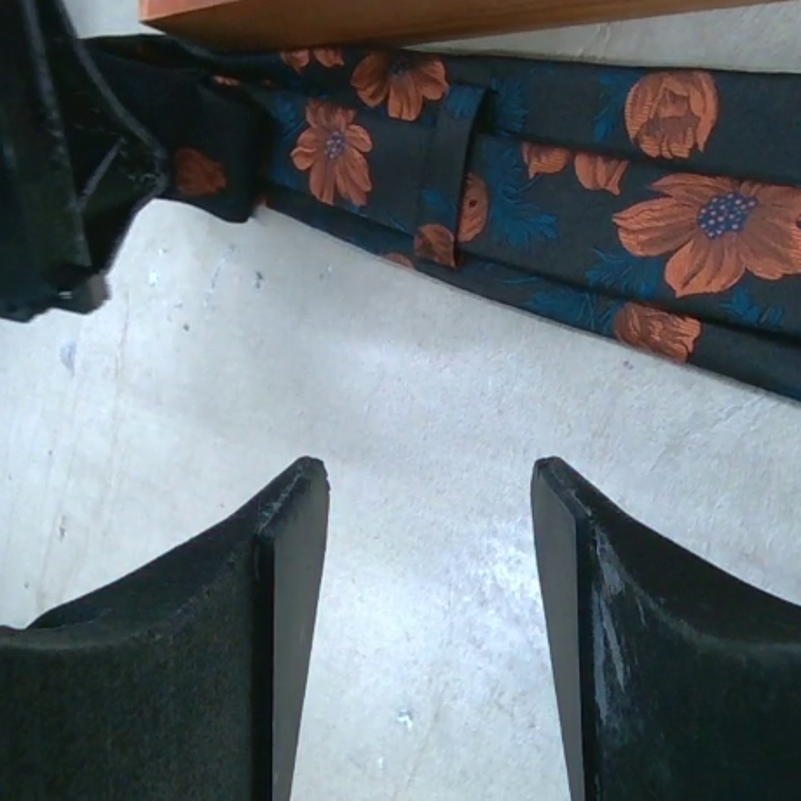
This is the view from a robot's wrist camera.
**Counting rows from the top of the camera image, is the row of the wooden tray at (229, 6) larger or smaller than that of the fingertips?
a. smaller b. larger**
a.

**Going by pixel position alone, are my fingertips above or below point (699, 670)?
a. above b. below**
a.

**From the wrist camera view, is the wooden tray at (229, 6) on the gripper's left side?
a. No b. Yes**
b.

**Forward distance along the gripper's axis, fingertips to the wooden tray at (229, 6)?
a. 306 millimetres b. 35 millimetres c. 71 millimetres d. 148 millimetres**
d.

